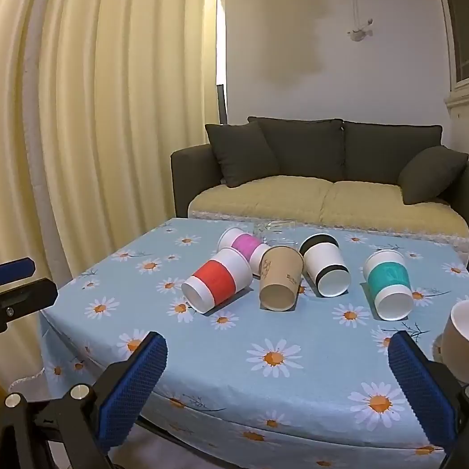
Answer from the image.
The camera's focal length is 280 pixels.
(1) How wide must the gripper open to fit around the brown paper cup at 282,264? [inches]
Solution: 2.2 inches or so.
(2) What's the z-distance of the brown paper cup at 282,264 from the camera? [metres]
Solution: 0.403 metres from the camera.
